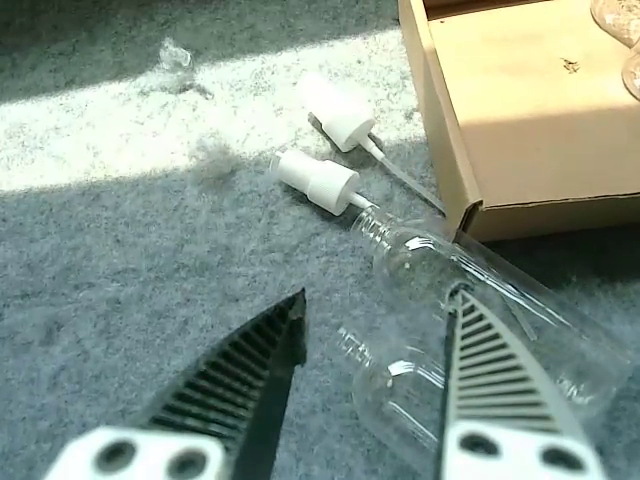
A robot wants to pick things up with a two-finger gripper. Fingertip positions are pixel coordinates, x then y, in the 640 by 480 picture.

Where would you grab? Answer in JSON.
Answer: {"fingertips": [[172, 38], [182, 94]]}

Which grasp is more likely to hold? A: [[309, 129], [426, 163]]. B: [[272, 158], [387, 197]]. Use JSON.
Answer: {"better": "B", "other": "misses"}

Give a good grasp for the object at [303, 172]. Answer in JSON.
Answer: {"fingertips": [[257, 154], [388, 232]]}

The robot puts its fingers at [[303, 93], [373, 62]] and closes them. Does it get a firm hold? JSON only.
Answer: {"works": false, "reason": "slips"}

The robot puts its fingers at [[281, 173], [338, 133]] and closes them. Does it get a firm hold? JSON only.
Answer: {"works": false, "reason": "finger_hits_object"}

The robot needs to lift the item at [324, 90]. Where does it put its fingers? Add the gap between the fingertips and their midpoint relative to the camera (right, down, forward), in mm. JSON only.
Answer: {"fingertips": [[312, 144], [369, 106]], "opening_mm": 37, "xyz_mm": [12, -60, 238]}

